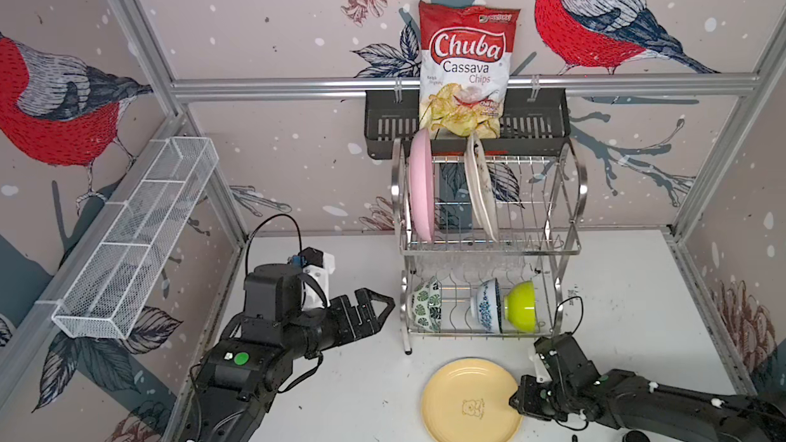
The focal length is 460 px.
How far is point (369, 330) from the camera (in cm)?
63.5
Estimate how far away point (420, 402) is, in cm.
93.9
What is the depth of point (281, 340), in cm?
54.4
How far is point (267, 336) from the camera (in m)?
0.54
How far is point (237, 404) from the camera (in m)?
0.47
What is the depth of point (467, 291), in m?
1.05
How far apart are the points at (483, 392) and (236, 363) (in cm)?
55.8
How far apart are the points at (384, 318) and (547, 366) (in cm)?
28.7
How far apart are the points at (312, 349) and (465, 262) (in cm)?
51.7
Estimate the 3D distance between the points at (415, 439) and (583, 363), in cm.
35.7
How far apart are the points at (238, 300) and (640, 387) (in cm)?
89.8
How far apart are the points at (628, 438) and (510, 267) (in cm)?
43.1
